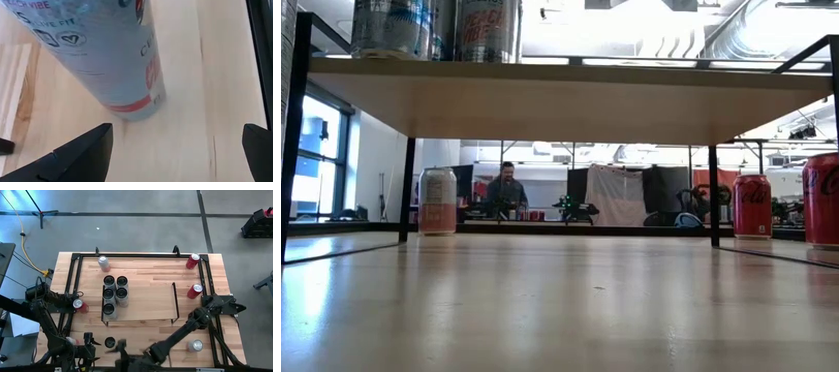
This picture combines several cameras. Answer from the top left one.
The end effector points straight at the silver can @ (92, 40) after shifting 3.7 centimeters to the left and 4.3 centimeters up.
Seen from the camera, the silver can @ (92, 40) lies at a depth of 9.6 centimeters.
